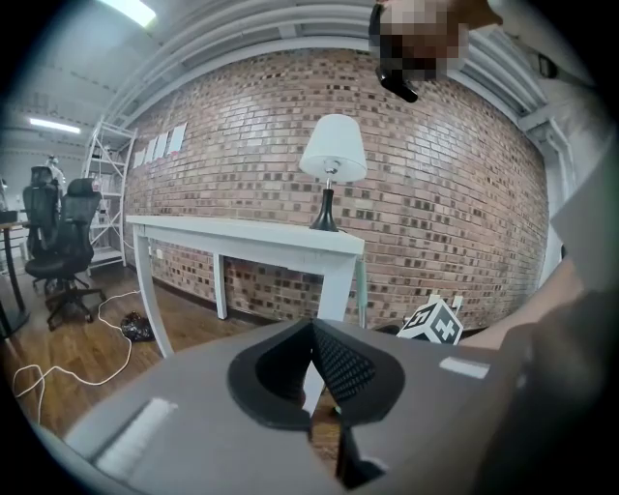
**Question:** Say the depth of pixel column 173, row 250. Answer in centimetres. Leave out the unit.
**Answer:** 103.9

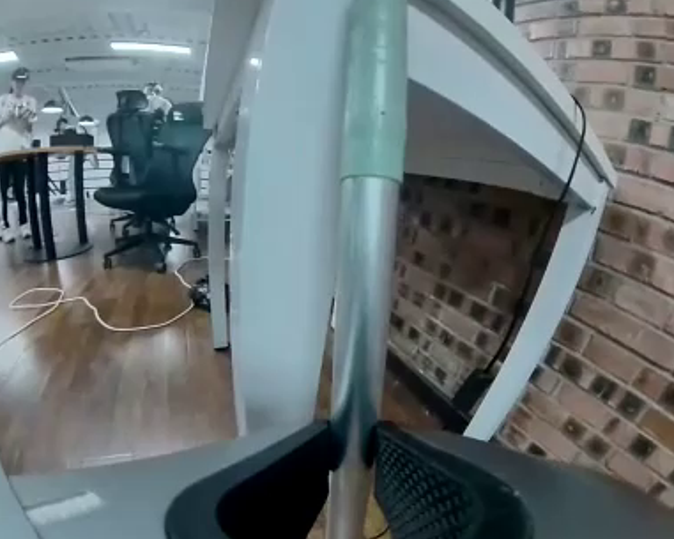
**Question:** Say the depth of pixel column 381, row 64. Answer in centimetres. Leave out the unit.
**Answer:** 8.6

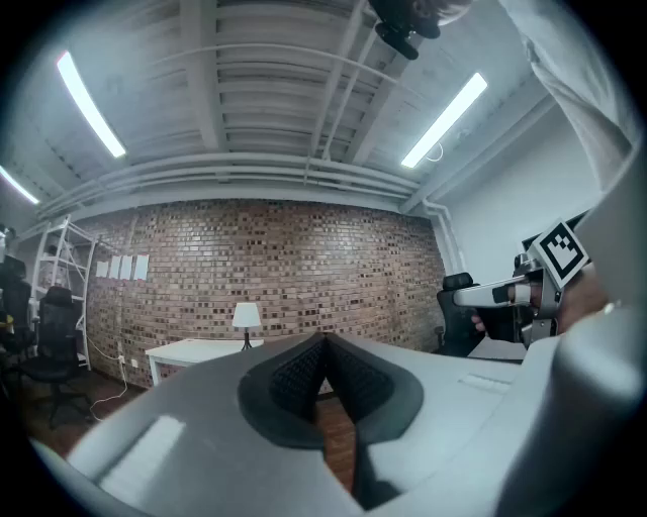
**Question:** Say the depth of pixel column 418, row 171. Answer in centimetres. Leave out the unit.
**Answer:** 217.4

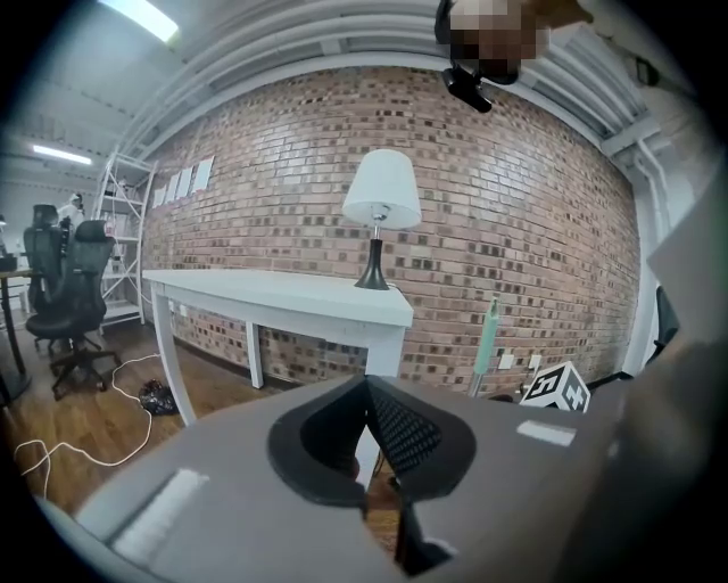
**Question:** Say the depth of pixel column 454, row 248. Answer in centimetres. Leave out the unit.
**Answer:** 79.0

